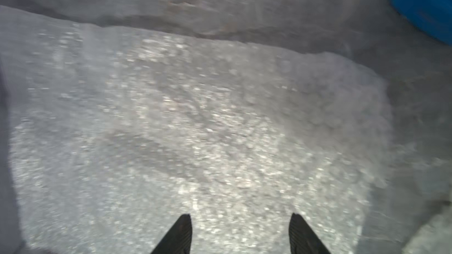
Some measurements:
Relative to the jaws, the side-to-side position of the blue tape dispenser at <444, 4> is 0.107 m to the right.
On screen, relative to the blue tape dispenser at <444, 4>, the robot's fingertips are lower.
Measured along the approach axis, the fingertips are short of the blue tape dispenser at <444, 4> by 0.050 m.
